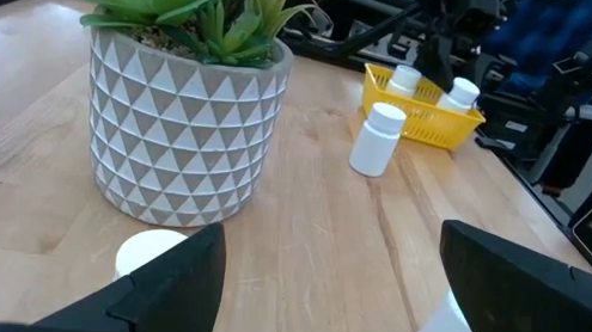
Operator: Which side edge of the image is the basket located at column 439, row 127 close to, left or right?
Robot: right
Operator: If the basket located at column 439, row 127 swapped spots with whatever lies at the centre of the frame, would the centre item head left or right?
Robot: right
